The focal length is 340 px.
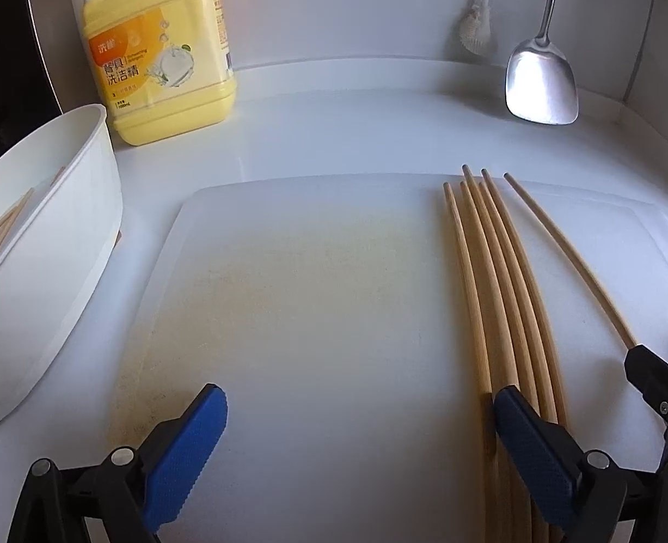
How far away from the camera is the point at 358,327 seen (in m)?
0.135

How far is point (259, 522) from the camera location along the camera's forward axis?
8.8cm

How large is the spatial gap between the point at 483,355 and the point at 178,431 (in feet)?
0.363

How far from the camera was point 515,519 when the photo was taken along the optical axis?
0.076 meters

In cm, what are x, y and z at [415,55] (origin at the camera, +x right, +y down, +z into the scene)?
(8.7, -25.2, 31.9)

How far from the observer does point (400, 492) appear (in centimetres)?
9.2

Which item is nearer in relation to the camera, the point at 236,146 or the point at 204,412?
the point at 204,412

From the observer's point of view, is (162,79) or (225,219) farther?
(162,79)

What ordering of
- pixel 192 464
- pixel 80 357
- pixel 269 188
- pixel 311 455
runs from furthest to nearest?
pixel 269 188, pixel 80 357, pixel 311 455, pixel 192 464

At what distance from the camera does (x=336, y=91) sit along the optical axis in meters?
0.337

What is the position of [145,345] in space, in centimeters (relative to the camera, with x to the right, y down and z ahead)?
(-8.9, 3.3, 13.6)

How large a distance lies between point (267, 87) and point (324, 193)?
22.9cm

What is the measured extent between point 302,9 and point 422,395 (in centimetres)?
37.3

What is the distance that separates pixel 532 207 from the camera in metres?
0.178

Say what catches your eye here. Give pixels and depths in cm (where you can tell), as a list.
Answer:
- white cutting board (316, 312): 14.1 cm
- yellow dish soap bottle (164, 40): 21.7 cm
- white tub (33, 279)

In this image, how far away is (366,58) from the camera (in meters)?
0.317

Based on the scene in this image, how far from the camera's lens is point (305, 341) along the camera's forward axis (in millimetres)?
133

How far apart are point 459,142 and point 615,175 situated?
172 millimetres
